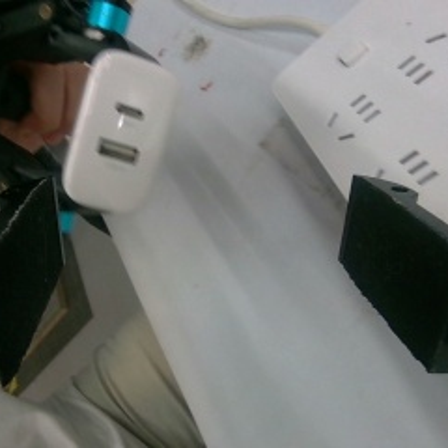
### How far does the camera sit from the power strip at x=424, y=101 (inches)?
about 6.8 in

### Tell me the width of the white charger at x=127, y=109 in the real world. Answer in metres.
about 0.027 m

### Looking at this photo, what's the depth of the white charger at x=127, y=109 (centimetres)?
about 12.1 cm

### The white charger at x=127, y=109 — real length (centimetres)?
about 4.8 cm

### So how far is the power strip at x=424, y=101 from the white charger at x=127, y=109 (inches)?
about 5.3 in

